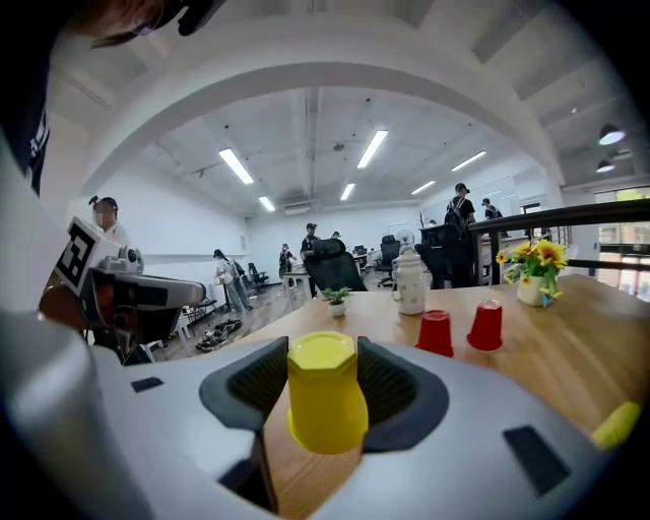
Does the camera see pixel (305, 383) from a shorter distance than pixel (399, 338)? True or false? true
Need depth of pixel (191, 257) from the camera. about 2.86 meters
Which is nearest the camera out of pixel (352, 165) and pixel (307, 199)? pixel (352, 165)
Camera-to-pixel (364, 161) range? about 2.91 meters
Guess how far pixel (339, 221) is from the lens. about 5.70 meters
How far would I have to move to get from pixel (399, 338) to pixel (339, 221) in a straight line? about 5.70 meters
